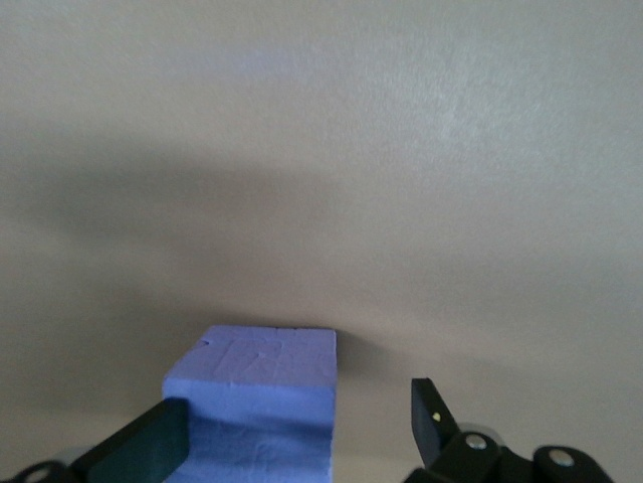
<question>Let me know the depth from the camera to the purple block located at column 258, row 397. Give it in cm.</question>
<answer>13.4 cm</answer>
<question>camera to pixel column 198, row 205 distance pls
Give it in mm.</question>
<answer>171 mm</answer>
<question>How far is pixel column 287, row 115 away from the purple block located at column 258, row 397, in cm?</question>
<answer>11.1 cm</answer>
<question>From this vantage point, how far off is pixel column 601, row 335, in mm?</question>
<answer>200 mm</answer>
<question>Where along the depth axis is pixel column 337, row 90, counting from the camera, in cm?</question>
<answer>16.2 cm</answer>
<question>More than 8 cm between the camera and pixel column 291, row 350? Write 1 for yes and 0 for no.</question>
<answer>1</answer>
